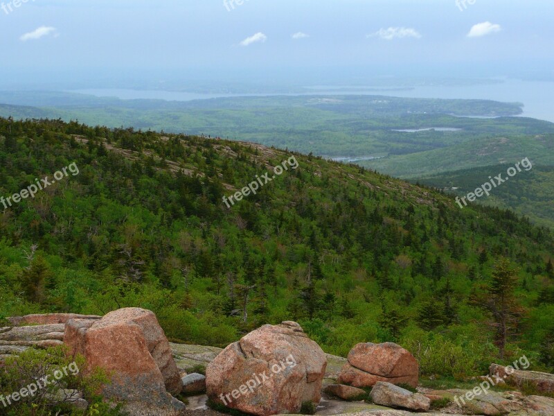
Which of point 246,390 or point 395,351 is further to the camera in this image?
point 395,351

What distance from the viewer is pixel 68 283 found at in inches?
1553

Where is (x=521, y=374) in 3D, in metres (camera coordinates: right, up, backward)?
(14.00, -9.52, -27.97)

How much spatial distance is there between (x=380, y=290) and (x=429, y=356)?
34625mm

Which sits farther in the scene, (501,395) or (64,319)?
(64,319)

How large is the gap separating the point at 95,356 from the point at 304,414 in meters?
8.32

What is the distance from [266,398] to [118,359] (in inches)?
233

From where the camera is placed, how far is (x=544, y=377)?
1098 inches

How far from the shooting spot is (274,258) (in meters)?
71.6

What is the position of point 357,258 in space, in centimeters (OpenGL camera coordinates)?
(1276, -805, -7738)

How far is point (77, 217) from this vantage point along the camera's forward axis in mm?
65125

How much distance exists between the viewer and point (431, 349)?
1362 inches

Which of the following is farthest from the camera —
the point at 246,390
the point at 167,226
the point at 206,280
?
the point at 167,226

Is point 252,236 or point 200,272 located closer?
point 200,272

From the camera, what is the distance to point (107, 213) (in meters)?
67.8

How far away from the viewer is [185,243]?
68.7 meters

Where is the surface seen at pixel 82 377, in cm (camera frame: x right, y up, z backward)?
(-692, -604, -1744)

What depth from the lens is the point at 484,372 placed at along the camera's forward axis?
33.2 metres

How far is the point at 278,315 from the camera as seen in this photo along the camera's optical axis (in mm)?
50469

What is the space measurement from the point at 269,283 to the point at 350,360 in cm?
3896

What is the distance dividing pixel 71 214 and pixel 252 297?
27019mm

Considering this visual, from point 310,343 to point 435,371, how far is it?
14.3 metres

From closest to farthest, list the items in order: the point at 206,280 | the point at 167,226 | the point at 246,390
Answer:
the point at 246,390, the point at 206,280, the point at 167,226
